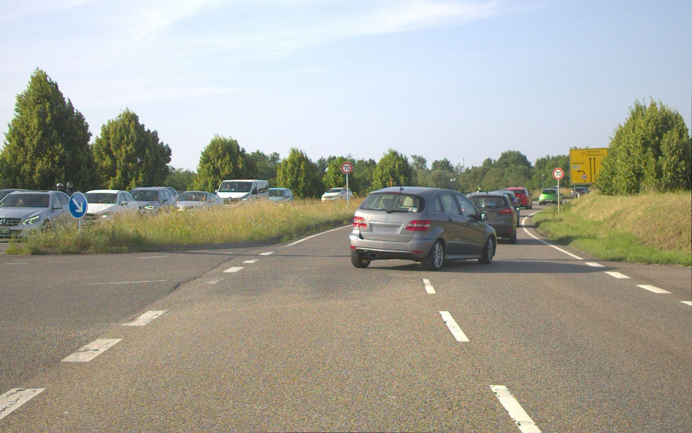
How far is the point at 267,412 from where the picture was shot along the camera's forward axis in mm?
8446

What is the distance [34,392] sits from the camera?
29.9ft

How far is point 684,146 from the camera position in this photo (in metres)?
59.6

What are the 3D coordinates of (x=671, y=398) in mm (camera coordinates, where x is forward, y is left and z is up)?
(9113, -2423, -1368)

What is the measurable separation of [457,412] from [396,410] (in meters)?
0.44

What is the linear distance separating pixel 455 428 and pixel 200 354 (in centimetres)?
394

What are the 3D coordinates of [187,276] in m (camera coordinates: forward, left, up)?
(21.23, 2.69, -1.10)

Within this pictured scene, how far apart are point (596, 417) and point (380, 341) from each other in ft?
14.1

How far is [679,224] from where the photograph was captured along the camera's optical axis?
33187 millimetres

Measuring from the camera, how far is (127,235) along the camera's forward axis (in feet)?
94.2

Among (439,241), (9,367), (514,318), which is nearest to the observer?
(9,367)

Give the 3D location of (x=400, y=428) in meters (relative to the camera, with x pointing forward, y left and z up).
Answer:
(8.01, -0.37, -1.39)

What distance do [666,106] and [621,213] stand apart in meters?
20.3

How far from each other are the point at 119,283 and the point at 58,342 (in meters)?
7.42

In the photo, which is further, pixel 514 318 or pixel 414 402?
pixel 514 318

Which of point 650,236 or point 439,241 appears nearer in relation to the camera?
point 439,241

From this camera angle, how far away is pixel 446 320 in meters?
14.4

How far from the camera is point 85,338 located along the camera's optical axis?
1243 cm

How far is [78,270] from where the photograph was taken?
22.4 m

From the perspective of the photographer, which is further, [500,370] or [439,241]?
[439,241]

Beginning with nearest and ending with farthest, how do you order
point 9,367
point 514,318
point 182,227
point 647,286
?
1. point 9,367
2. point 514,318
3. point 647,286
4. point 182,227

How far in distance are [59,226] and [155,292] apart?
1109 cm

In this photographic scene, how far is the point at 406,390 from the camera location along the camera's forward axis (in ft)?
30.9
